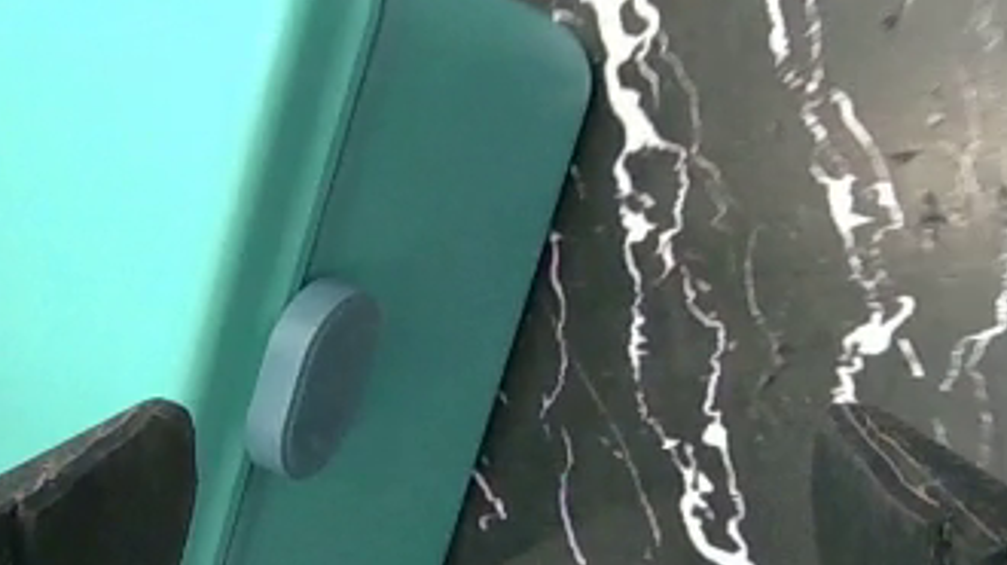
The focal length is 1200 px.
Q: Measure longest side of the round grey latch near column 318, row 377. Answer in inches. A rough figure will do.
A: 2
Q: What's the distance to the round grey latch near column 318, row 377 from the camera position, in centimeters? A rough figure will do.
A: 27
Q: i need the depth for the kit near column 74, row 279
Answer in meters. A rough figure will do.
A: 0.27
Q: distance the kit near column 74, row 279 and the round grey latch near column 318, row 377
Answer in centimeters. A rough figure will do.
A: 6
